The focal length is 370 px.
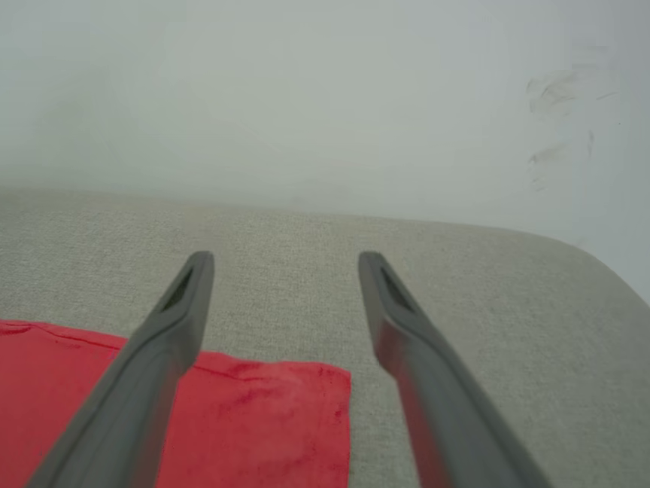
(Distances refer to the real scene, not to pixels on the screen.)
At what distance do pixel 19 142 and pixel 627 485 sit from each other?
0.798 metres

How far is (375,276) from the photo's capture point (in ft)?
0.319

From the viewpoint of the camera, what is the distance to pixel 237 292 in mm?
269

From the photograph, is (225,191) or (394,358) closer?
(394,358)

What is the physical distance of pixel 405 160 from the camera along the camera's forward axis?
552 millimetres

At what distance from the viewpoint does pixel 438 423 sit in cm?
6.6

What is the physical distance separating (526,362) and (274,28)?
44.9 cm

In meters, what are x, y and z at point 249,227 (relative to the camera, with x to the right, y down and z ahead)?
(-0.075, -0.017, 0.354)

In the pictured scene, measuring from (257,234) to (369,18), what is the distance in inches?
12.29

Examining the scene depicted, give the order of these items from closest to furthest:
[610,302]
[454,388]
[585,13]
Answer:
1. [454,388]
2. [610,302]
3. [585,13]

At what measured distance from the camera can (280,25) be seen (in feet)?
1.490

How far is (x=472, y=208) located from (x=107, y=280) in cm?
52.1

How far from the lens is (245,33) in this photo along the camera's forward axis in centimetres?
45.8

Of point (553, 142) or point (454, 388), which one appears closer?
point (454, 388)

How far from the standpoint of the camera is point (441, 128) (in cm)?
52.7

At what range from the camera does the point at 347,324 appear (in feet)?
0.847

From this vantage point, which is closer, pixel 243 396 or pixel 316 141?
pixel 243 396

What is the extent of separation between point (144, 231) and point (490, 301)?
303mm

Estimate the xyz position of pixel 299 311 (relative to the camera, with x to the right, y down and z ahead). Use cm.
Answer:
(-1.9, 4.8, 26.2)

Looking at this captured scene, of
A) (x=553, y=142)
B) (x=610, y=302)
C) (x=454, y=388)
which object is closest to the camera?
(x=454, y=388)

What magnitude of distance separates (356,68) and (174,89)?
25.4cm

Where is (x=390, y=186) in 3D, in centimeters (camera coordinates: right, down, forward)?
(9.7, -8.9, 57.6)

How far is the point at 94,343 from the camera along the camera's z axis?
0.212 m
